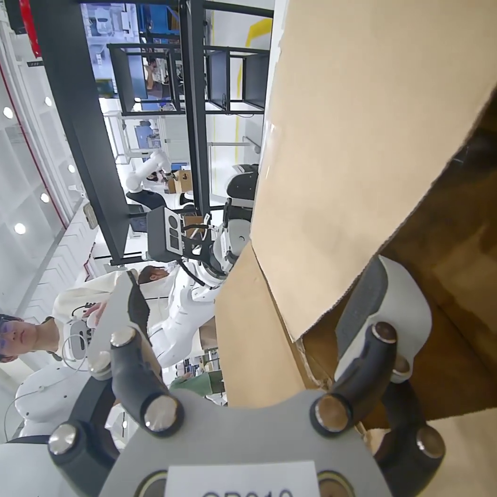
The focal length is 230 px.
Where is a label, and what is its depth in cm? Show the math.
Pixel: (279, 478)
Edge pixels: (167, 479), (317, 479)
Apparent size = 317 − 167 = 150 px
Actual size ≈ 3.9 cm
Depth = focal length × actual size / apparent size = 230 × 3.9 / 150 = 6.0 cm
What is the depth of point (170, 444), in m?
0.059
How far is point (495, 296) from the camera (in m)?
0.166
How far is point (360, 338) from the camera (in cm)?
7.3
